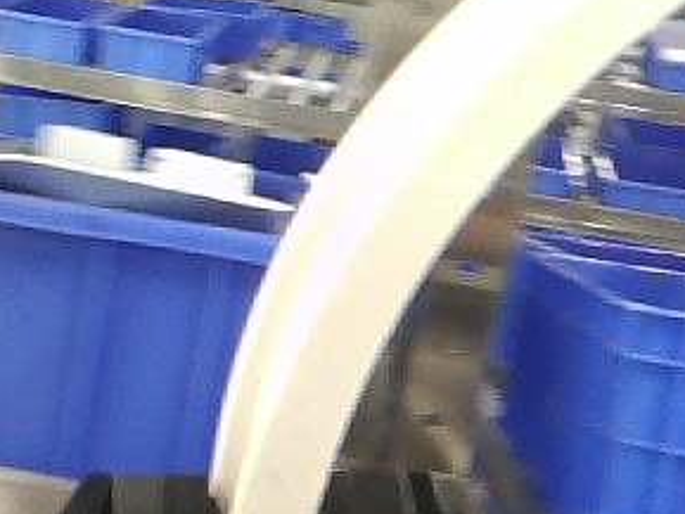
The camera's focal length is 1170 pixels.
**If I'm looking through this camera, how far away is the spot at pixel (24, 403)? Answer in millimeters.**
~617 mm

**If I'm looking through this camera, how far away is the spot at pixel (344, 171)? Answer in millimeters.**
~110 mm

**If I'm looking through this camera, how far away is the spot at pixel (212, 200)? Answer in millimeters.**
~757 mm

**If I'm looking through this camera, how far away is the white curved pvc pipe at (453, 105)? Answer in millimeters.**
~93 mm

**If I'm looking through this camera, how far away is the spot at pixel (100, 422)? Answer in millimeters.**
~640 mm

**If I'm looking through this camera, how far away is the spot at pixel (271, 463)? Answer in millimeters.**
~96 mm

